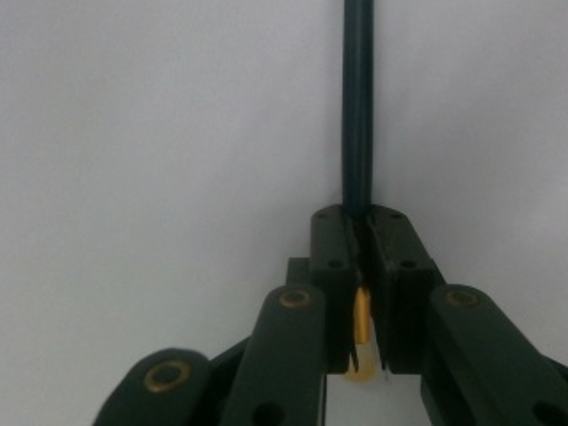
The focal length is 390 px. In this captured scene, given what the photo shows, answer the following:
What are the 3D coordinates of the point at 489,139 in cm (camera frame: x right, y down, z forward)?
(5.4, -1.9, 9.6)

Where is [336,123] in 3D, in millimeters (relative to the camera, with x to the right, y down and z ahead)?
(14, -23, 99)

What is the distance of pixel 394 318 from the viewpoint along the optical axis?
71 millimetres

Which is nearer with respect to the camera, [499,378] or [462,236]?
[499,378]

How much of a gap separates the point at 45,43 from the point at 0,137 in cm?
2.8

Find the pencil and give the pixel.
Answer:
[355, 107]

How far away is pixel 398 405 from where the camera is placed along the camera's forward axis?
11.6cm

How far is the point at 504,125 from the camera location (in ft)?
0.313

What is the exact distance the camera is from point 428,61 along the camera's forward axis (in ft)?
0.308

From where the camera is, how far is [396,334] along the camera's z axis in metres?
0.072

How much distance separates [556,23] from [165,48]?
0.097m

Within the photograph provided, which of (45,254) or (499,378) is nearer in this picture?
(499,378)

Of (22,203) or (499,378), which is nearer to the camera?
(499,378)

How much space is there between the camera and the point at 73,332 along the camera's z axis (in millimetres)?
119

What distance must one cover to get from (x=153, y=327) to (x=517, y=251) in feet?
0.351

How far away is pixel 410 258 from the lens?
7.0 centimetres

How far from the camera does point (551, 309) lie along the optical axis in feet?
0.345

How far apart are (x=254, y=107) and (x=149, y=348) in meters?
0.077
